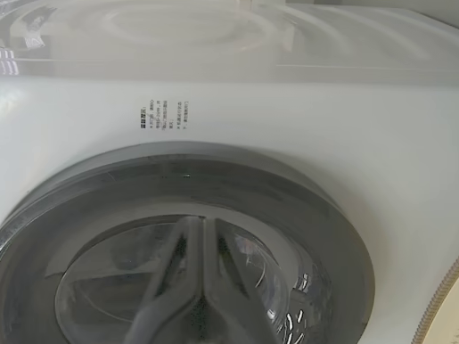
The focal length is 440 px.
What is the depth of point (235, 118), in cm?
41.1
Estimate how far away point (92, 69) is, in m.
0.405
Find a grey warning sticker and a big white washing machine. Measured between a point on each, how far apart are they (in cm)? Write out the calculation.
Grey warning sticker: at (165, 113), depth ≈ 40.4 cm
Big white washing machine: at (34, 125), depth ≈ 40.4 cm
Difference in the image plane ≈ 12.2 cm
Depth difference = 40.4 − 40.4 = 0.0 cm
Straight-line distance = √(difference in the image plane² + depth difference²) = √(12.2² + 0.0²) = 12.2 cm
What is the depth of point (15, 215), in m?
0.418
